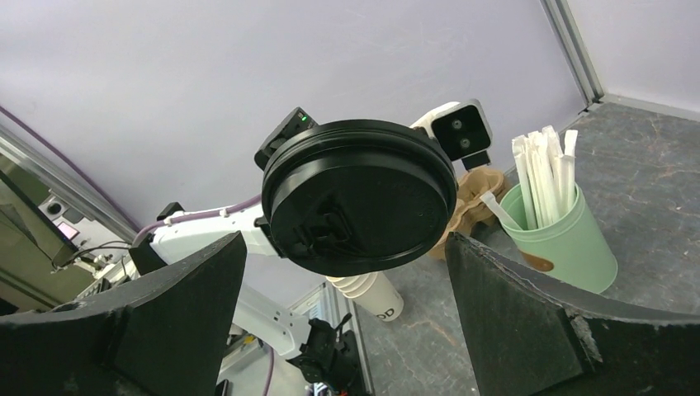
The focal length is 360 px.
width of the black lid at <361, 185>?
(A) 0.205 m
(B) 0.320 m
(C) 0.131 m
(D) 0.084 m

D

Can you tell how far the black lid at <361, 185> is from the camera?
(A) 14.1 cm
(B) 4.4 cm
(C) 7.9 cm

A

